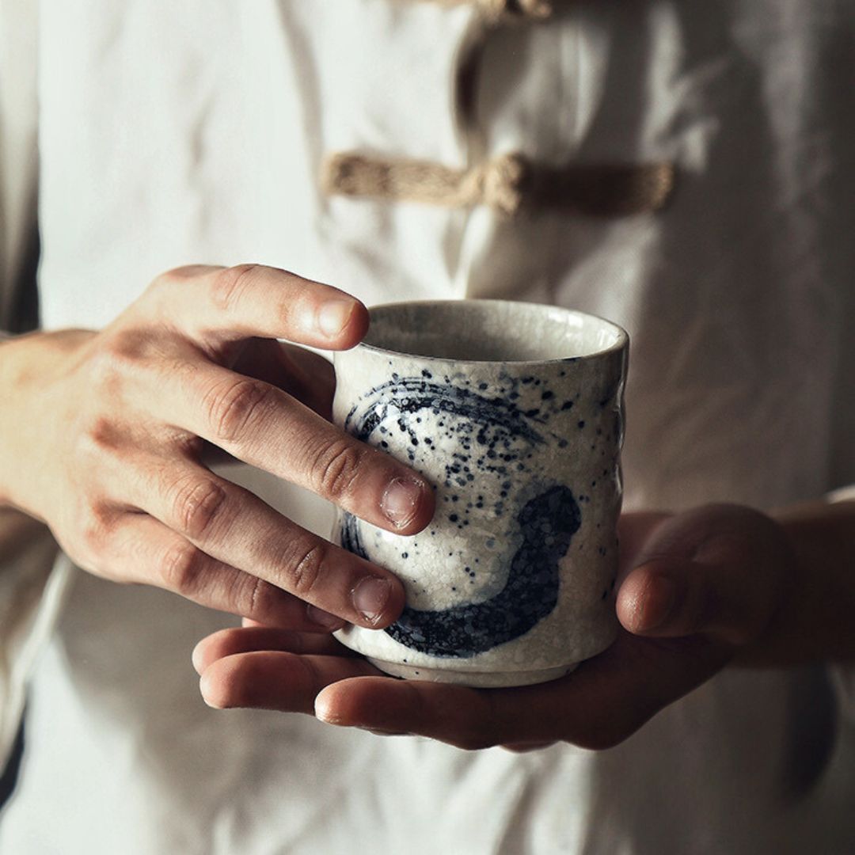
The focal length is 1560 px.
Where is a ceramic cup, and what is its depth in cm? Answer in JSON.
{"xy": [491, 484], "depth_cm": 38.9}
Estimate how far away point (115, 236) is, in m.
0.53
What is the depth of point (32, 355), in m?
0.50
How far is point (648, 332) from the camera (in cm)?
53.3
